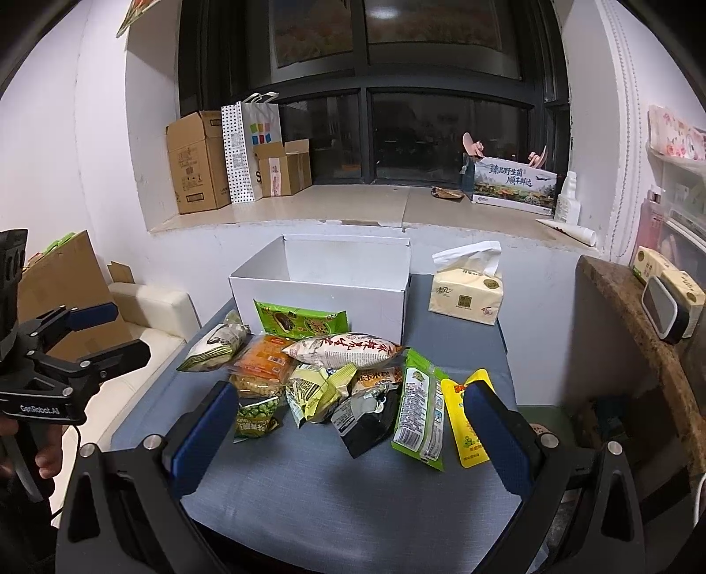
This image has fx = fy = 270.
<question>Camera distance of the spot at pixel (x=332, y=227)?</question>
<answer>approx. 0.624 m</answer>
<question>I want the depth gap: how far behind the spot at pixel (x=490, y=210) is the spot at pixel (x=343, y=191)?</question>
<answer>approx. 0.227 m</answer>
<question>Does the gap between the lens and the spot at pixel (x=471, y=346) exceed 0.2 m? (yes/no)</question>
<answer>yes</answer>
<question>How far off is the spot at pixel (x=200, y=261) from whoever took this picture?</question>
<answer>approx. 0.793 m</answer>
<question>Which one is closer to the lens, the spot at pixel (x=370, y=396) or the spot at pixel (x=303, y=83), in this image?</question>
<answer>the spot at pixel (x=370, y=396)</answer>
